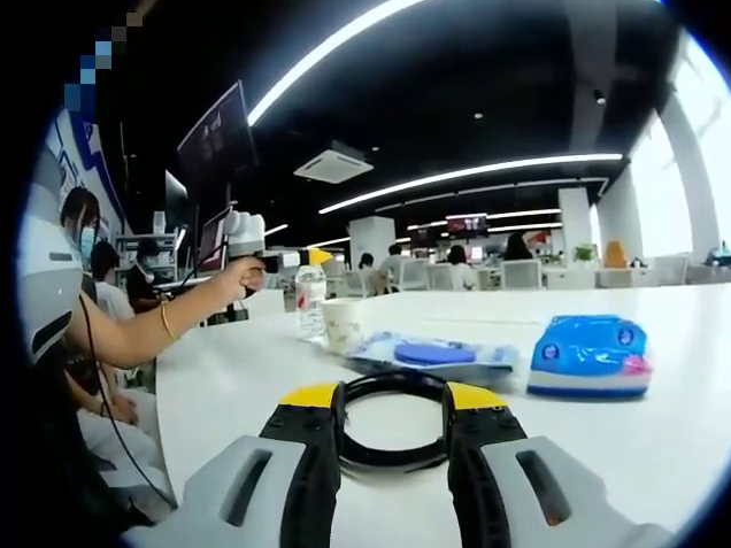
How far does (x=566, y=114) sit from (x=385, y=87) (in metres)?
2.38

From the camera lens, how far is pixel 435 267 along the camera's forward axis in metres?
2.98

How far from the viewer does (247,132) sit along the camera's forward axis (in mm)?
668

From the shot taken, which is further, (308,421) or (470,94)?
(470,94)

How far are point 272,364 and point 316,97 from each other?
288.4cm

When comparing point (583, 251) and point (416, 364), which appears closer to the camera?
point (416, 364)

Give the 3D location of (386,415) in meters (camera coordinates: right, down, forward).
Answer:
(0.016, 0.127, 0.192)

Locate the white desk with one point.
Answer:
[643, 446]

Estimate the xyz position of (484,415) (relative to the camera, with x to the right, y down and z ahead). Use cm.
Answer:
(4.2, 5.2, 7.0)

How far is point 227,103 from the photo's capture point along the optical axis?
25.70 inches

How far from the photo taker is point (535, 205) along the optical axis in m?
4.29

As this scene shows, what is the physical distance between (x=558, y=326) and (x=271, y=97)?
2776 millimetres

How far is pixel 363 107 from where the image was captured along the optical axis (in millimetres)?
2462

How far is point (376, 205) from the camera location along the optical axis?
16.877ft

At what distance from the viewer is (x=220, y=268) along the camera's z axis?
74.6 cm

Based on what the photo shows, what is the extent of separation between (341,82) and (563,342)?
280.8cm

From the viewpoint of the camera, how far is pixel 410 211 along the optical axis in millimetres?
5163

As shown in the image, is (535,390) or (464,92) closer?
(535,390)
